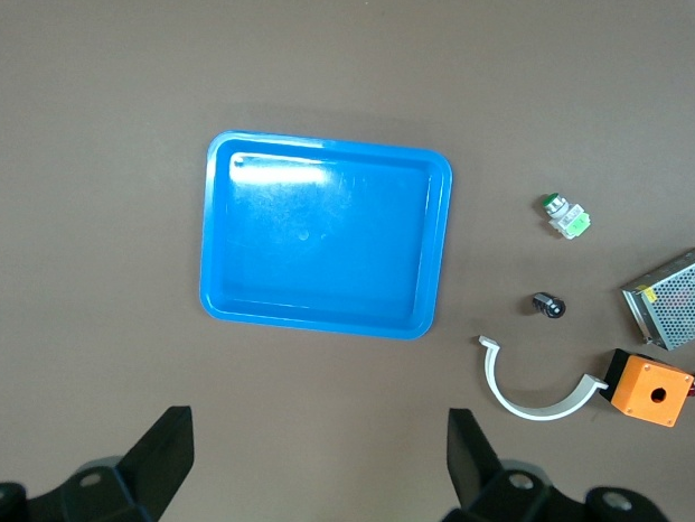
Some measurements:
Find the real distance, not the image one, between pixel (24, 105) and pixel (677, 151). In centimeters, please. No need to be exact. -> 92 centimetres.
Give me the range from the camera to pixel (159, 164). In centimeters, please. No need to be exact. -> 62 centimetres.
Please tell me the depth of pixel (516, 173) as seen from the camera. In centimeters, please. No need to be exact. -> 61 centimetres.
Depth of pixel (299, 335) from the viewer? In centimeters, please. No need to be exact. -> 65 centimetres.
